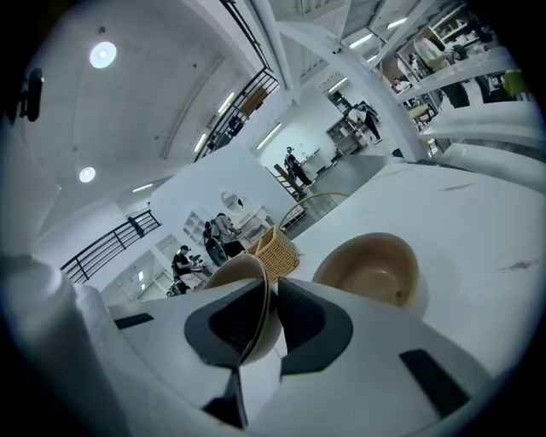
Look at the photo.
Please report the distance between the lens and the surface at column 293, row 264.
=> 28.6 cm.
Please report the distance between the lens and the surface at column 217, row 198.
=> 273.6 cm.
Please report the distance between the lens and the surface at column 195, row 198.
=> 281.5 cm.
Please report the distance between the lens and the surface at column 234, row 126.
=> 354.6 cm.
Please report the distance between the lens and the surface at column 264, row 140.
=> 397.5 cm.
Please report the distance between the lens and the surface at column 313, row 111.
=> 336.6 cm.
